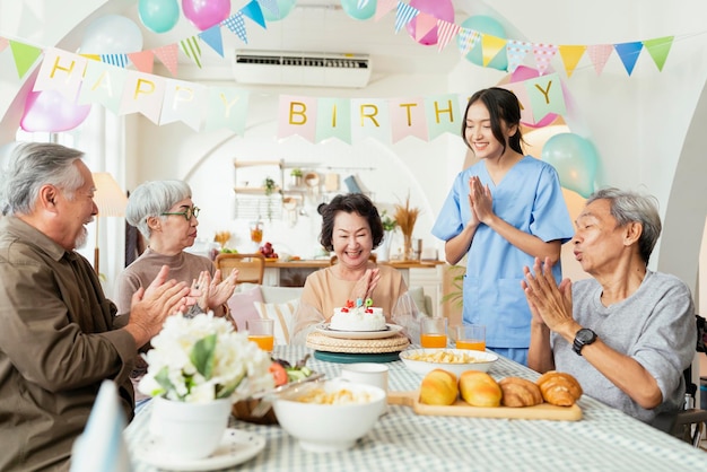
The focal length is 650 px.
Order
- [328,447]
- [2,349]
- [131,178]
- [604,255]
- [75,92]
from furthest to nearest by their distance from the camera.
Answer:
[131,178] > [75,92] > [604,255] > [2,349] > [328,447]

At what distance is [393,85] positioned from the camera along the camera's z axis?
7.38 metres

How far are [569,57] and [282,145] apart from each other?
178 inches

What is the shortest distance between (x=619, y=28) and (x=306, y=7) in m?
2.89

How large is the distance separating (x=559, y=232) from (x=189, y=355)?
63.5 inches

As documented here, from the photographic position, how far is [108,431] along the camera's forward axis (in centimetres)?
55

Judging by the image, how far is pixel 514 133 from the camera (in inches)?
91.7

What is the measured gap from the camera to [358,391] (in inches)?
42.8

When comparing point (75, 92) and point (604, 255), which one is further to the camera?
point (75, 92)

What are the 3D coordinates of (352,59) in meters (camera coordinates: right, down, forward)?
(-0.01, -1.80, 6.62)

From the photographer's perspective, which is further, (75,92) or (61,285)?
(75,92)

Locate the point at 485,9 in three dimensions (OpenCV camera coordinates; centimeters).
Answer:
(75, -130, 374)

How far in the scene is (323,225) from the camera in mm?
2500

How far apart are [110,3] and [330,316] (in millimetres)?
2207

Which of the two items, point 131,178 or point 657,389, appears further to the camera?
point 131,178

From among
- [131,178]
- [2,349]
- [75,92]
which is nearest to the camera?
[2,349]

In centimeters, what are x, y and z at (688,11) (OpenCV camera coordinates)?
(163, -109, 317)

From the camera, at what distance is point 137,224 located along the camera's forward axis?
236 cm

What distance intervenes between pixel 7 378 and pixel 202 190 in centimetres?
613

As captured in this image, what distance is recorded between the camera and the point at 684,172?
331cm

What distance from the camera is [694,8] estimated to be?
10.2ft

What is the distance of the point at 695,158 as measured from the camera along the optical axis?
3275 mm

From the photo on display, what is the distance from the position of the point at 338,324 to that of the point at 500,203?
0.83 m
